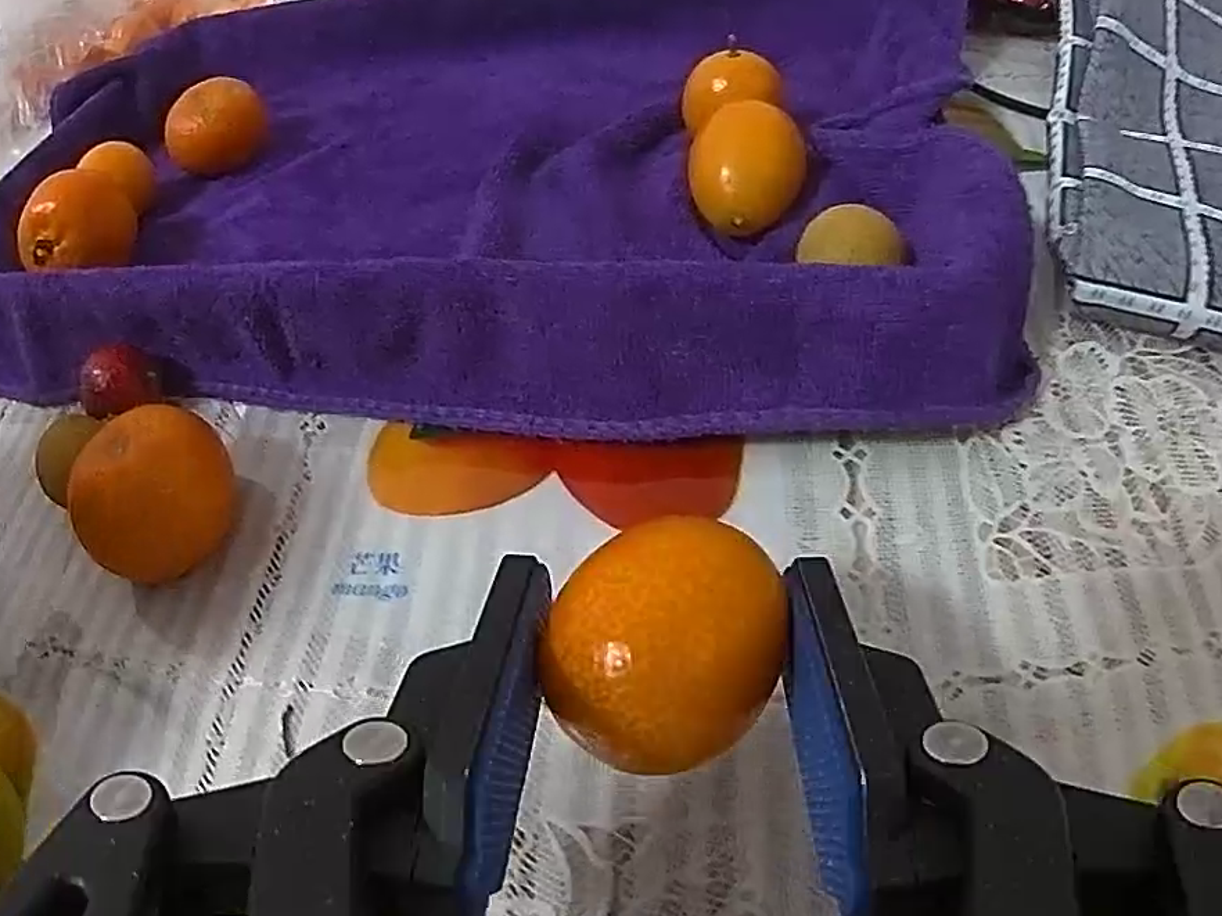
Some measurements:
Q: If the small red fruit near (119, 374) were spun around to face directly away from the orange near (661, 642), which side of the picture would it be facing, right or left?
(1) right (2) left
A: (2)
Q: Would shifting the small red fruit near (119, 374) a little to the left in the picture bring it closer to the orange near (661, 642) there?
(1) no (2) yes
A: (1)
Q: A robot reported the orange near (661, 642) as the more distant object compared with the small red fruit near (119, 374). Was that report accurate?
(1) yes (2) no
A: (2)
